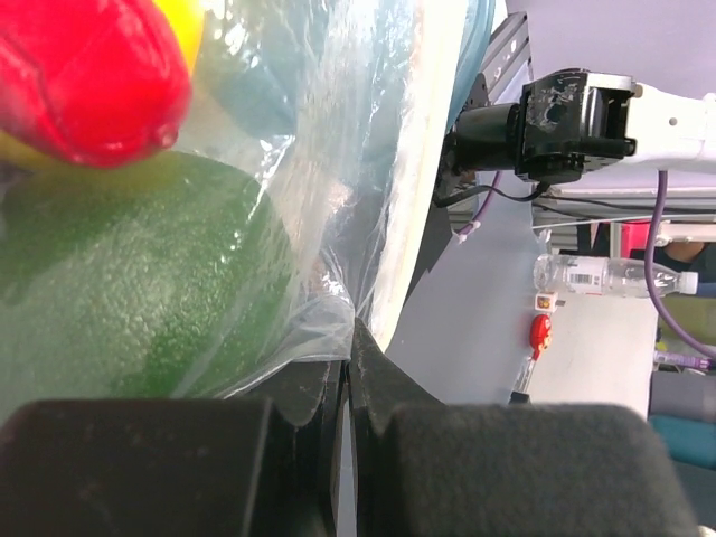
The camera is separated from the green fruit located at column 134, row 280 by 14.1 centimeters.
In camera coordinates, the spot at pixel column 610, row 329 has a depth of 238.9 centimeters.
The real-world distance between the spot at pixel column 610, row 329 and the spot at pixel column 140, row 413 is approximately 278.3 centimeters.
